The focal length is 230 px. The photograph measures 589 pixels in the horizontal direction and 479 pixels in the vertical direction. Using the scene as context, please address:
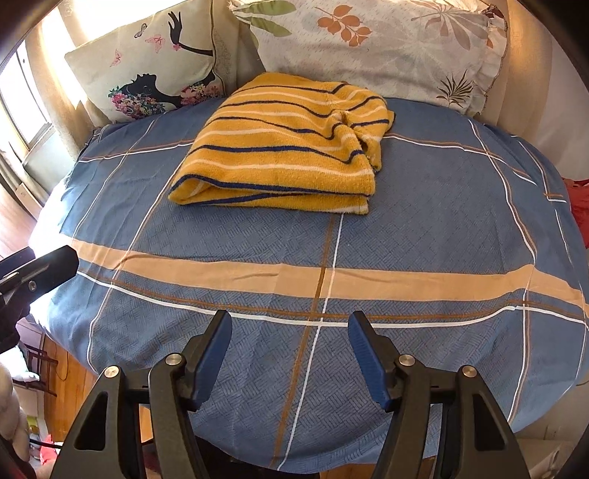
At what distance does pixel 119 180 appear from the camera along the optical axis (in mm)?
290

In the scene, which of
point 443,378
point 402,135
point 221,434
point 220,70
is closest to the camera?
point 443,378

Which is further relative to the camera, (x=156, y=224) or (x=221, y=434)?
(x=156, y=224)

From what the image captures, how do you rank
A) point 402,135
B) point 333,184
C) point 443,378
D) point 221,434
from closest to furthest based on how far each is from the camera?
point 443,378 → point 221,434 → point 333,184 → point 402,135

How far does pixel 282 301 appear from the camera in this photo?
0.550 ft

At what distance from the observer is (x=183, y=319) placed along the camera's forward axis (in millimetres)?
165

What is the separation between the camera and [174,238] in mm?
211

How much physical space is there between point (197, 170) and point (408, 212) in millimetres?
204

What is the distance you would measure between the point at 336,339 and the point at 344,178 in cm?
12.3

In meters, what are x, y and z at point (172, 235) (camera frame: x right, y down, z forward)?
(-0.126, -0.005, 0.213)

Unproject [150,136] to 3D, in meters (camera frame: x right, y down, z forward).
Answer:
(-0.279, -0.205, 0.350)

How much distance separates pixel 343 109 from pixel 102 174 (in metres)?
0.434

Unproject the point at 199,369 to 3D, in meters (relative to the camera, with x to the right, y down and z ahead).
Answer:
(-0.034, 0.046, 0.067)

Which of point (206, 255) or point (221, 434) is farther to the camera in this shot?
point (206, 255)

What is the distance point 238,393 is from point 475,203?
0.292 meters

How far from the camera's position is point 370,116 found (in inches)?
8.39

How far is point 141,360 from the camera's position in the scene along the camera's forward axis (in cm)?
14.3

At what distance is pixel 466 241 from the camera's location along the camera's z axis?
175mm

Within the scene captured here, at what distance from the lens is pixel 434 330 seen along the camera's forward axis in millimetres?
140

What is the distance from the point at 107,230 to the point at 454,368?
15.93 inches

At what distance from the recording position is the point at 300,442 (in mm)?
108

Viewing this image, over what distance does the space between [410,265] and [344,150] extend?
0.377 feet

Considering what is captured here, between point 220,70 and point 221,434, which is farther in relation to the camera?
point 220,70
